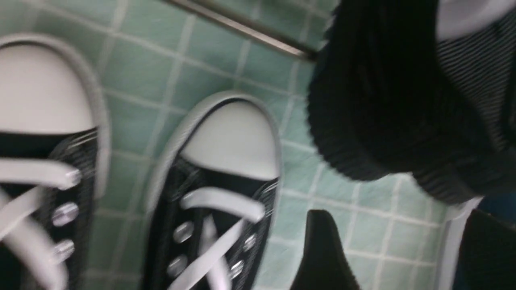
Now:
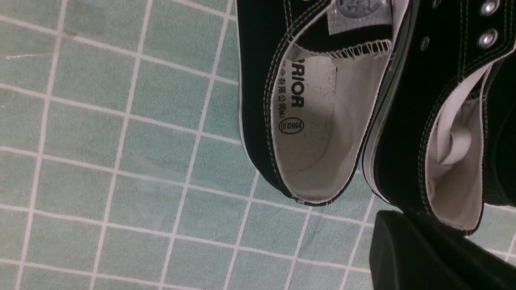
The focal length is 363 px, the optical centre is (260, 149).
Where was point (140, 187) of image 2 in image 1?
out of view
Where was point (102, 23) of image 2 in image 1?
out of view
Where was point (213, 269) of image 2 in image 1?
out of view
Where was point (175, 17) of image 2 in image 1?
out of view
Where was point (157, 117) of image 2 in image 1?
out of view
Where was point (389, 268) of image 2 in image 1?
on the gripper
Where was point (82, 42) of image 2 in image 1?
out of view
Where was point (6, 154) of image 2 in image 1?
out of view
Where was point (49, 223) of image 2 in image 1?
out of view
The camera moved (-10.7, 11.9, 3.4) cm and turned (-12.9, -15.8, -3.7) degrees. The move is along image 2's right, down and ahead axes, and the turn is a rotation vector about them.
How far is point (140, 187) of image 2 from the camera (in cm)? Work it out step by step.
In image 1: out of view, so can't triangulate
Estimated depth ~ 27.1 cm
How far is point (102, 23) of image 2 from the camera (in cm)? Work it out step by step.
In image 1: out of view, so can't triangulate
Estimated depth ~ 24.4 cm
